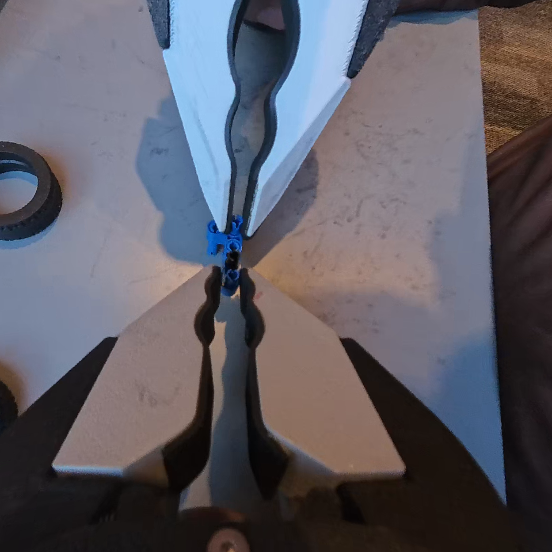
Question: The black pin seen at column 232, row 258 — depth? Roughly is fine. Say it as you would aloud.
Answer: one hundred forty-five millimetres

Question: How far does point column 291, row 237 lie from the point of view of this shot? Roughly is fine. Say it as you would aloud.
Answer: one hundred eighty-six millimetres

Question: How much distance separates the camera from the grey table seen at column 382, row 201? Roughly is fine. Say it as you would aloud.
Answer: two hundred seven millimetres

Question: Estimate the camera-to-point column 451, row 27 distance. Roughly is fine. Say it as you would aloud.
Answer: two hundred sixty-three millimetres

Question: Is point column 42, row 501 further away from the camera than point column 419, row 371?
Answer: no

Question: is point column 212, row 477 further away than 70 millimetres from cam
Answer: yes

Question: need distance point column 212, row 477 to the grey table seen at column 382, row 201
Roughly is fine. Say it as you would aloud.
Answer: one hundred sixty-three millimetres

